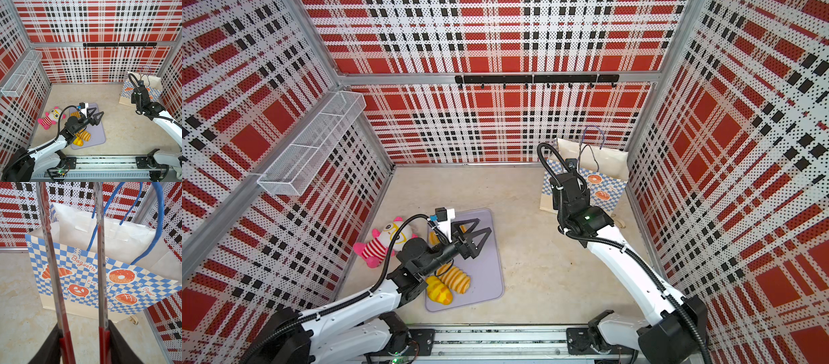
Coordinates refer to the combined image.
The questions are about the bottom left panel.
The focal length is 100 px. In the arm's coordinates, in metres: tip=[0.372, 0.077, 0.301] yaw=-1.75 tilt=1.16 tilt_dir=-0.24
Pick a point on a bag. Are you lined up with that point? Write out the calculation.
Bag: at (93, 284)
Going straight down, the gripper lands at: (70, 350)
Error right in the picture ≈ 0.033 m
Error up in the picture ≈ 0.092 m
Picture right, in the arm's axes = (cos(yaw), sin(yaw)) = (cos(-1.75), sin(-1.75)) = (-0.178, -0.984)
Picture up, in the arm's axes = (-sin(yaw), cos(yaw)) = (0.984, -0.178)
Move = error right × picture right + error up × picture up = 0.033 × (-0.178, -0.984) + 0.092 × (0.984, -0.178) = (0.085, -0.049) m
New position = tip + move = (0.372, 0.077) + (0.085, -0.049) = (0.457, 0.028) m
Length of the move = √(0.085² + (-0.049)²) = 0.098 m
Lined up (within 0.02 m)? 0.098 ≥ 0.02, so no
